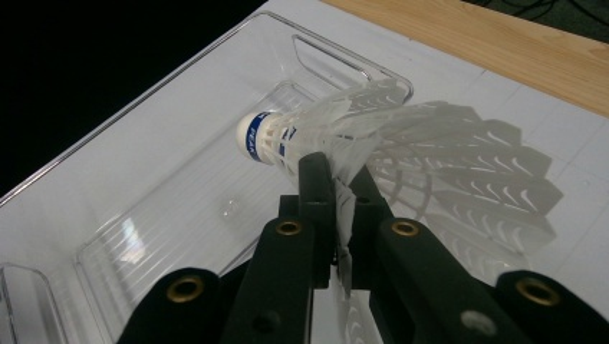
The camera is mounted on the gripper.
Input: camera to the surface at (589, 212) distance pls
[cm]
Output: 19.7 centimeters.
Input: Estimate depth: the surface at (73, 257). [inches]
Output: Its depth is about 10.4 inches.
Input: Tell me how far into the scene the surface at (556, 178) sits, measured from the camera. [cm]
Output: 21.2 centimeters, roughly.
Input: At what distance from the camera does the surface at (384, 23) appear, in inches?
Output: Its depth is about 13.9 inches.
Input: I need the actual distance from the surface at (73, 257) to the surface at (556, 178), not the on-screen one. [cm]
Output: About 37.9 centimeters apart.
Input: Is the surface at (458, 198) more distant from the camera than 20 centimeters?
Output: No
